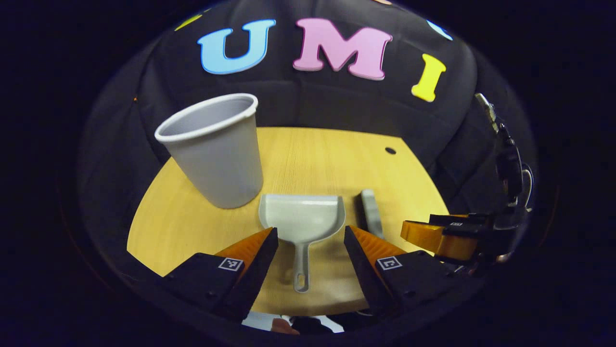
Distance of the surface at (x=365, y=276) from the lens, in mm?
78

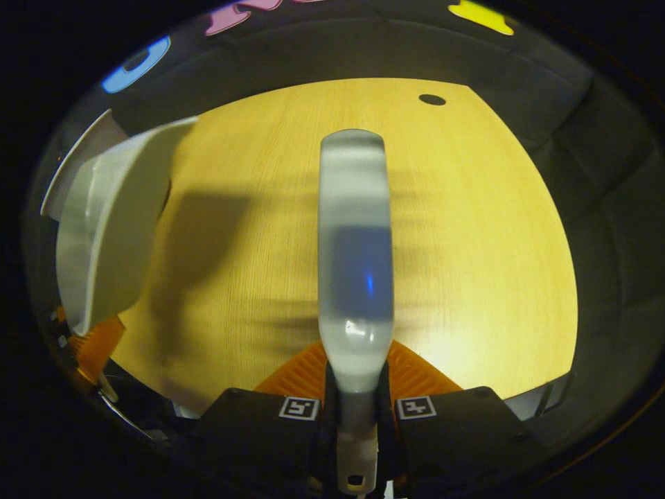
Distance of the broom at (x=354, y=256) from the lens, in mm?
100

